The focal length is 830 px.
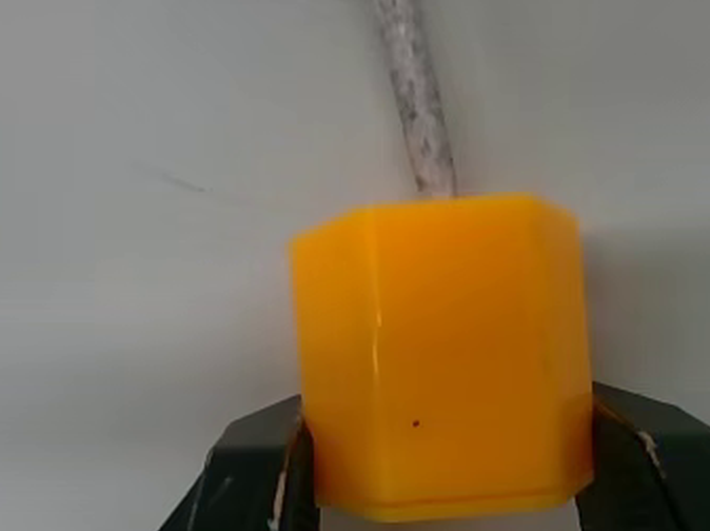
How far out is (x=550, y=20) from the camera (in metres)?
0.107

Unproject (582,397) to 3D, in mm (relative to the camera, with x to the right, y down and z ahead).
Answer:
(23, 14, 83)

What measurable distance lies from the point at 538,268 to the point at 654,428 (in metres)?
0.019

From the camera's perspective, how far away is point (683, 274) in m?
0.102

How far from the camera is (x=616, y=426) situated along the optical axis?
80 mm

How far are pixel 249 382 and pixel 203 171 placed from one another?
2.7 centimetres

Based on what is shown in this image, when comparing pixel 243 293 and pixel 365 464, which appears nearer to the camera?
pixel 365 464

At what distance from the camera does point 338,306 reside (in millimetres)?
85

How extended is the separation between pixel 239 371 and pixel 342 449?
0.081 ft

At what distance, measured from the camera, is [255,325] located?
0.103m

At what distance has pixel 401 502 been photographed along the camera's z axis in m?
0.076

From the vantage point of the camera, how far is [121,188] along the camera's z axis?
0.353 feet

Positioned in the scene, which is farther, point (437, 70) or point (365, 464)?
point (437, 70)

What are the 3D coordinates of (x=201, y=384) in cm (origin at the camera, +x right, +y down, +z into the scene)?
(-1.9, 1.5, 10.3)

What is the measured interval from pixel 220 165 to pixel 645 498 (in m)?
0.065

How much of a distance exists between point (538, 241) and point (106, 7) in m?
0.067

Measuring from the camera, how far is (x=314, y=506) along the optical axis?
85 millimetres

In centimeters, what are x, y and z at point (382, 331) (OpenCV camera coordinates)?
(0.3, 0.6, 7.8)

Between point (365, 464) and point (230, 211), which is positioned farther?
point (230, 211)

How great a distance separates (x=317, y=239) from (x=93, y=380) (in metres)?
0.037

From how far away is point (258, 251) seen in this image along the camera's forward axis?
10.5 cm
